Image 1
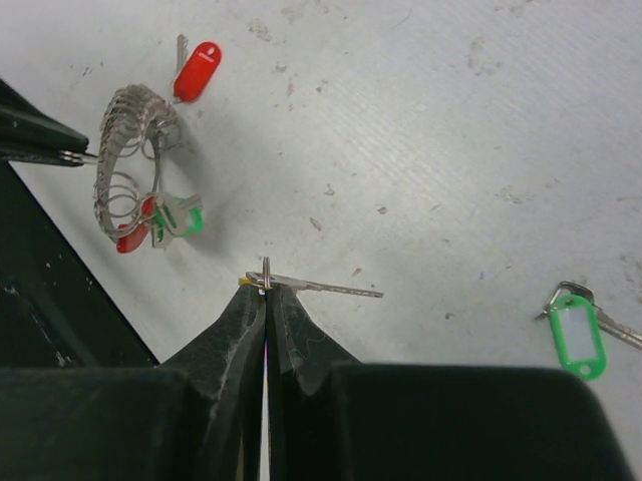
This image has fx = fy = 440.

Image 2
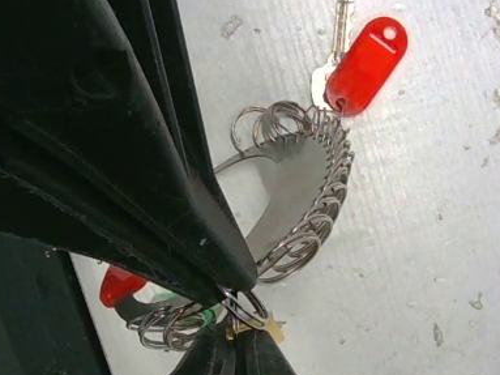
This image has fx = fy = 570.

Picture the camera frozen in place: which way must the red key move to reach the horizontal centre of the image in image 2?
left
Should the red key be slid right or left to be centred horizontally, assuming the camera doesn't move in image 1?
right
